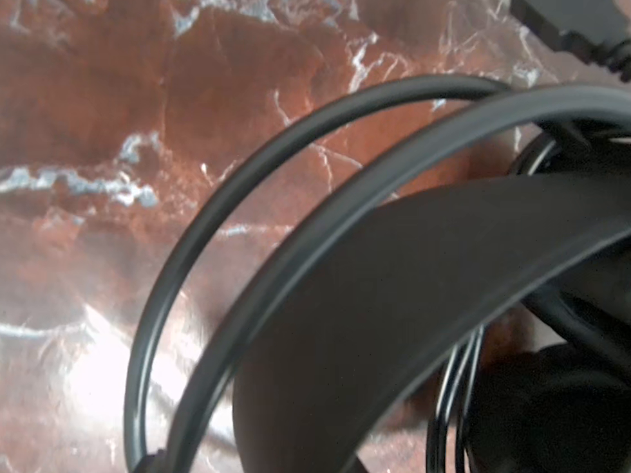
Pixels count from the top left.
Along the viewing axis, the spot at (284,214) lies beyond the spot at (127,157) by 0.028 m.
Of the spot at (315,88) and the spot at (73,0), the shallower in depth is the spot at (73,0).
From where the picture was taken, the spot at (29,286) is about 0.114 m away.
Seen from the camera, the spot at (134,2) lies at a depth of 0.105 m.
